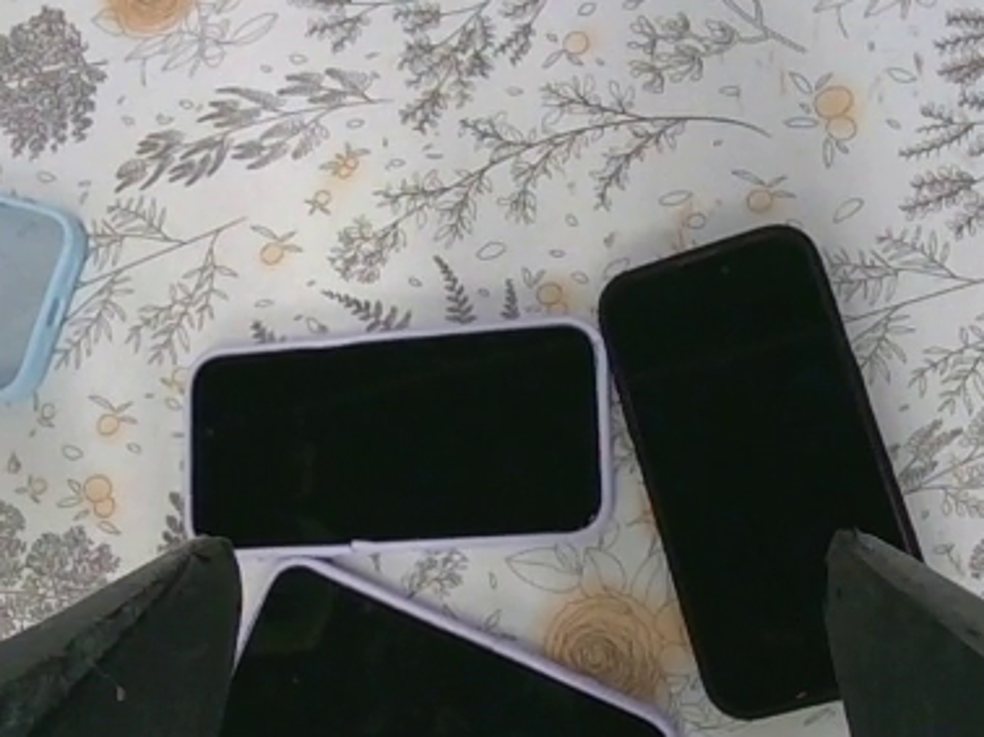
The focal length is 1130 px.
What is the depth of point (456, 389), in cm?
38.3
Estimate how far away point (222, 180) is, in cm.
42.6
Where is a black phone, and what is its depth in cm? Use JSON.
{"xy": [764, 462], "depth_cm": 35.9}
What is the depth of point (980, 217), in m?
0.370
